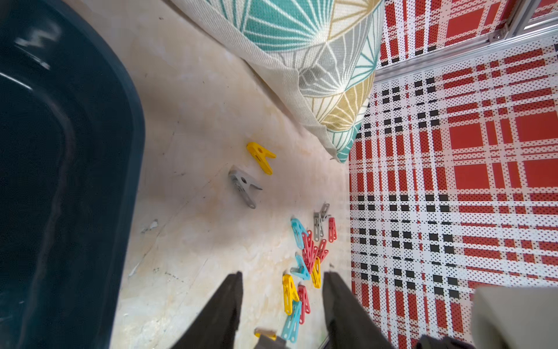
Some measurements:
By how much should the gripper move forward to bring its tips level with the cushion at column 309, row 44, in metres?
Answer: 0.133 metres.
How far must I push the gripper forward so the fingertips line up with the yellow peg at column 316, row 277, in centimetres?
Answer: About 20.5 centimetres, forward only.
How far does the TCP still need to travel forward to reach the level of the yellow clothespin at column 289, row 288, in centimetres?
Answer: 13.8 centimetres forward.
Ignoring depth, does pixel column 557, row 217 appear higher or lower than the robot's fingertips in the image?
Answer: Pixel column 557, row 217 is higher in the image.
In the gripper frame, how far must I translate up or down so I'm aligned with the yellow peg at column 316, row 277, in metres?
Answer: Move 0.270 metres down.
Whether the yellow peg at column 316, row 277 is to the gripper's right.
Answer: Yes.
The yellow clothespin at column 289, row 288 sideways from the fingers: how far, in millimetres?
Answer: That's 12 millimetres to the right.
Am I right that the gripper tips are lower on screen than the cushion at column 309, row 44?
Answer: Yes.
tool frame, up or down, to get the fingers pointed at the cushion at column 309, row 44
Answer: It's up in the gripper's frame.
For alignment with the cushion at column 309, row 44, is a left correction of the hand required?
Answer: No.
